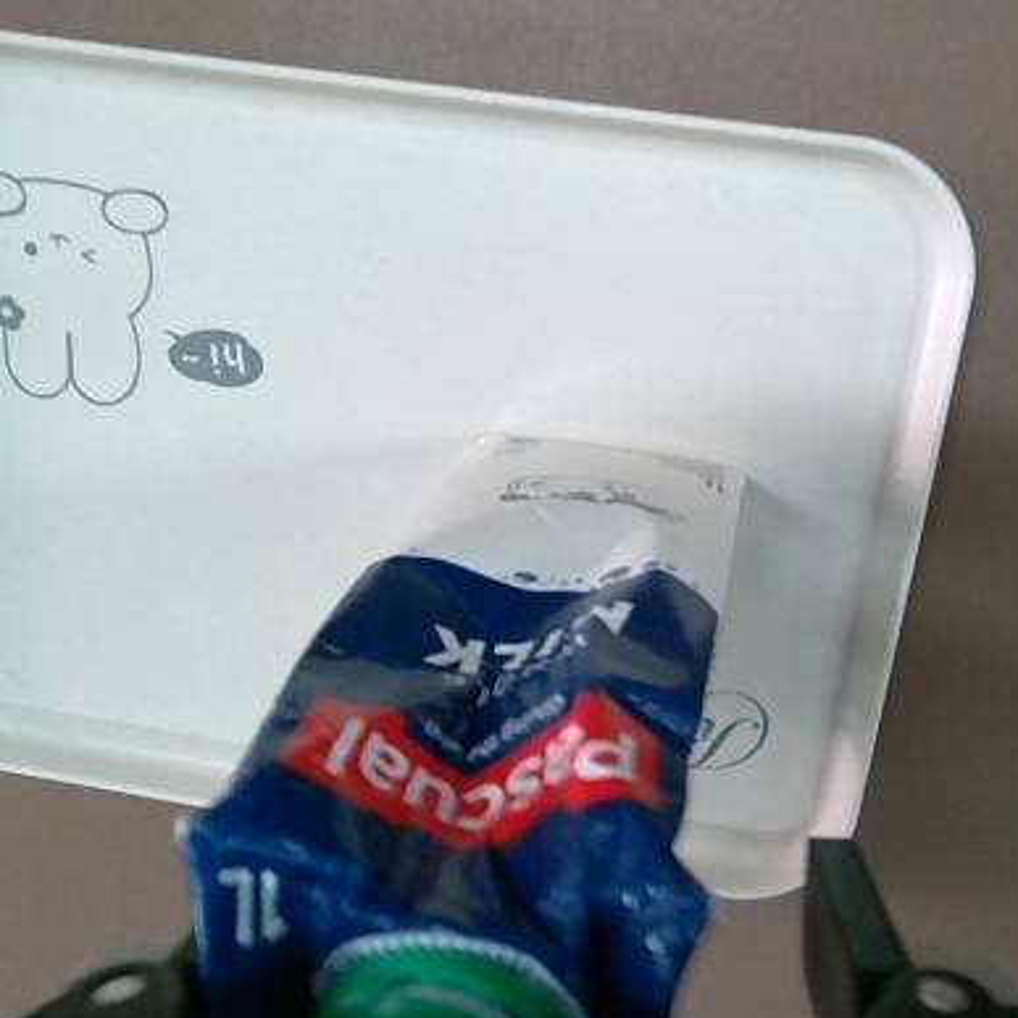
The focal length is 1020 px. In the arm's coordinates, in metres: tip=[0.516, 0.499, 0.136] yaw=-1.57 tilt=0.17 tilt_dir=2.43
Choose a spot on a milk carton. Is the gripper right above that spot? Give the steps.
Milk carton: at (480, 795)
Spot straight below the gripper: (649, 597)
Error right in the picture: about -0.005 m
Error up in the picture: about 0.033 m, ignoring height (the point only appears below the landing spot because of the viewpoint)
Picture right, in the arm's axes = (cos(yaw), sin(yaw)) = (cos(-1.57), sin(-1.57)) = (0.001, -1.000)
Picture up, in the arm's axes = (-sin(yaw), cos(yaw)) = (1.000, 0.001)
Move = error right * picture right + error up * picture up = -0.005 * (0.001, -1.000) + 0.033 * (1.000, 0.001) = (0.033, 0.005) m
Goal = tip + move = (0.516, 0.499) + (0.033, 0.005) = (0.549, 0.504) m
Distance to move = sqrt(0.033^2 + 0.005^2) = 0.033 m
Lined up (within 0.02 m)? 0.033 >= 0.02, so no
